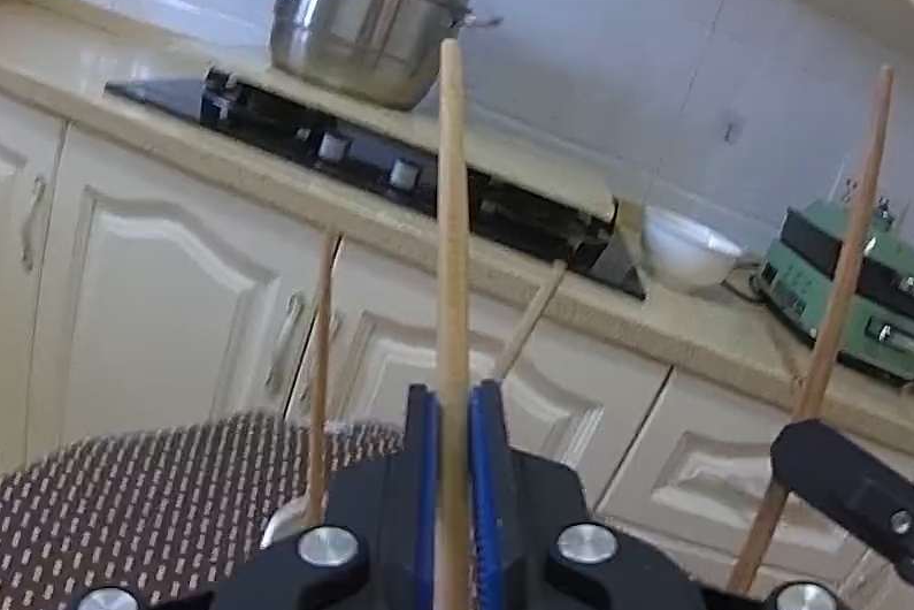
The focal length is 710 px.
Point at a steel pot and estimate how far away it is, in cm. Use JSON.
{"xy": [366, 6], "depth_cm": 95.3}
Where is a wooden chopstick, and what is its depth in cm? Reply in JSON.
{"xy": [454, 198], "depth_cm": 18.0}
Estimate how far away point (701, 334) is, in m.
0.793
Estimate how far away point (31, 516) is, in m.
0.312
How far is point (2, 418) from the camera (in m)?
0.975
